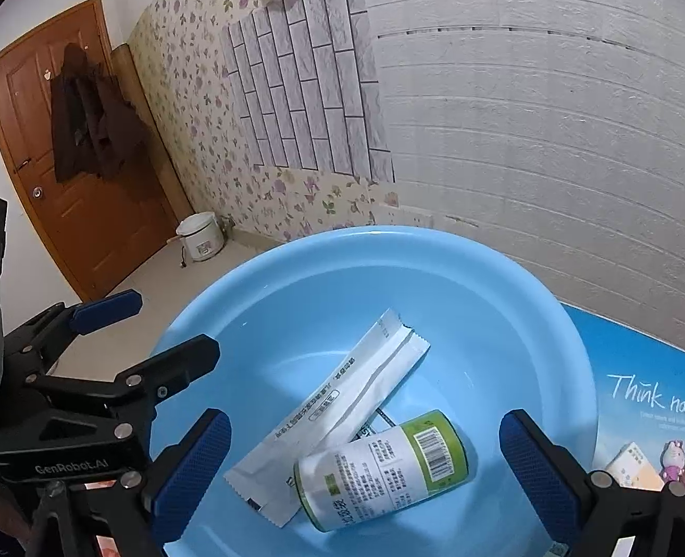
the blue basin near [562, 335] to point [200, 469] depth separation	54 mm
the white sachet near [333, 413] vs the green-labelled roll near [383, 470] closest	the green-labelled roll
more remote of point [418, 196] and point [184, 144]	point [184, 144]
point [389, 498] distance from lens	130 mm
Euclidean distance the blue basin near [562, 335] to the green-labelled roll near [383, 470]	116 mm
